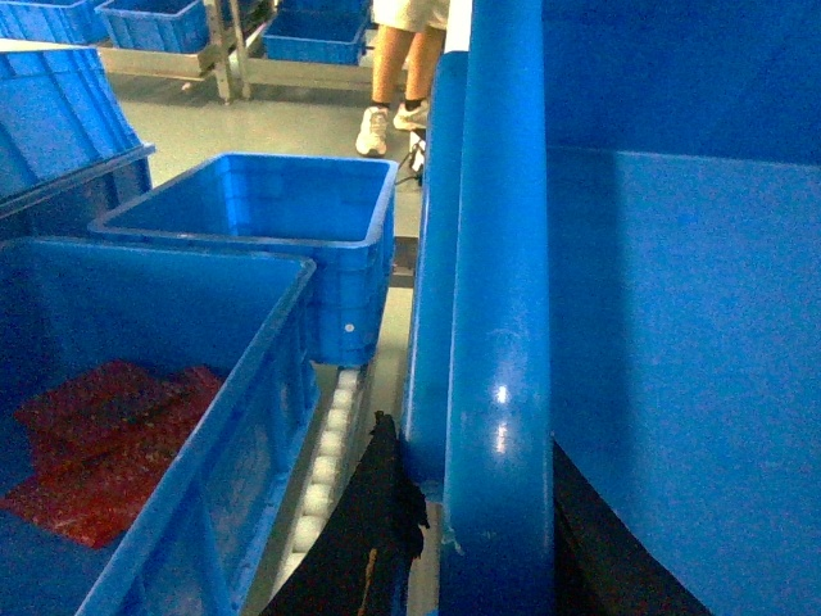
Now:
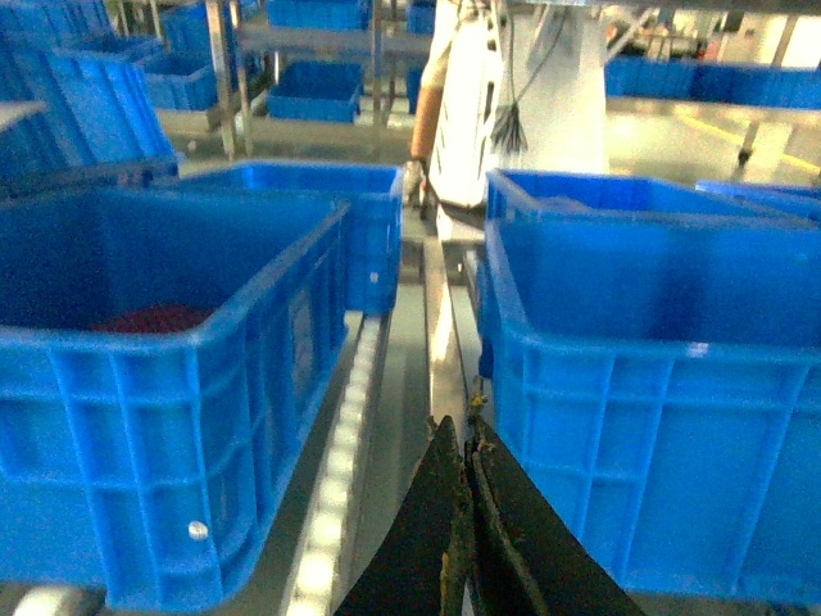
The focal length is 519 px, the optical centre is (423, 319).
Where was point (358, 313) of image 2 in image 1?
[333, 367]
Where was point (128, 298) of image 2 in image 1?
[79, 356]
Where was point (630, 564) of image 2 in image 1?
out of view
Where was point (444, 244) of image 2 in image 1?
hidden
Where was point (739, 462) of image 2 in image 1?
out of view
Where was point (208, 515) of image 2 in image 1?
out of view
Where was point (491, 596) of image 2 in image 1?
on the gripper
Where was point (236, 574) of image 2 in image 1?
out of view
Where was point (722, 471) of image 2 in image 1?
out of view
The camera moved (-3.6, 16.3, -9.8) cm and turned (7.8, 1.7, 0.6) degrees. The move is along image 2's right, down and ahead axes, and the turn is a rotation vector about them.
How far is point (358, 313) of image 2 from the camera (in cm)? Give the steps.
Same point in image 1: (333, 367)
Lens distortion: small
Corrected for the turn = (333, 367) rotated by (-7.8, -1.7, -0.6) degrees = (316, 441)
Shift in y = 441 - 313 = 128 px
Pixels from centre = 441 - 319 = 122 px
Depth = (focal length * move down - pixels from centre * move ahead) / shift = (519 * 16.3 - 122 * (-9.8)) / 128 = (8459.7 - (-1195.6)) / 128 = 9655.3 / 128 = 75.4 cm
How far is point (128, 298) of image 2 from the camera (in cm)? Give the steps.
Same point in image 1: (79, 356)
Lens distortion: small
Corrected for the turn = (79, 356) rotated by (-7.8, -1.7, -0.6) degrees = (50, 434)
Shift in y = 434 - 298 = 136 px
Pixels from centre = 434 - 319 = 115 px
Depth = (focal length * move down - pixels from centre * move ahead) / shift = (519 * 16.3 - 115 * (-9.8)) / 136 = (8459.7 - (-1127)) / 136 = 9586.7 / 136 = 70.5 cm
